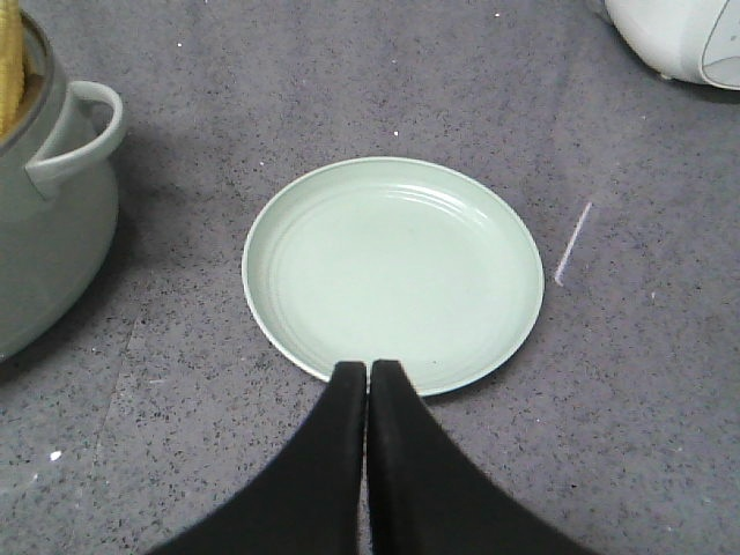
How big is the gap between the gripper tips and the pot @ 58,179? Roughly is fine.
Approximately 250mm.
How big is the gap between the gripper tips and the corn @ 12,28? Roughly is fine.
Approximately 303mm.
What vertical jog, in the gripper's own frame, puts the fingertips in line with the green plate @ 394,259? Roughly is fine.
Down: 75mm.
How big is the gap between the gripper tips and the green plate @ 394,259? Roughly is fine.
Approximately 288mm.
